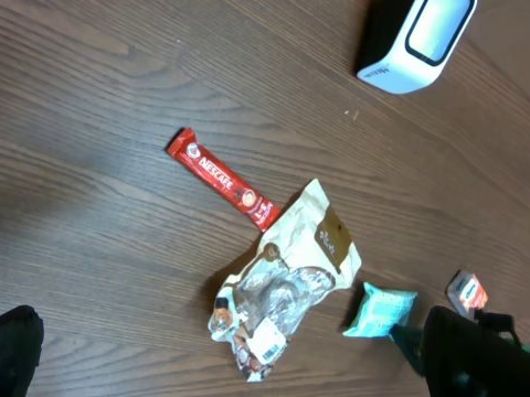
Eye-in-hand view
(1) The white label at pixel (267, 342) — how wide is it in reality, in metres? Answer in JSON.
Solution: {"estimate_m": 0.038}
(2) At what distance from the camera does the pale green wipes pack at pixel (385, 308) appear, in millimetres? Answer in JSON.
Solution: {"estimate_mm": 518}
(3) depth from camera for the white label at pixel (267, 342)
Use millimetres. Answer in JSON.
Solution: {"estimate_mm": 417}
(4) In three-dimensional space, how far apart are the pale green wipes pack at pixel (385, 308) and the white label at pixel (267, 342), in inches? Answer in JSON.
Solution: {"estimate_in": 8.2}
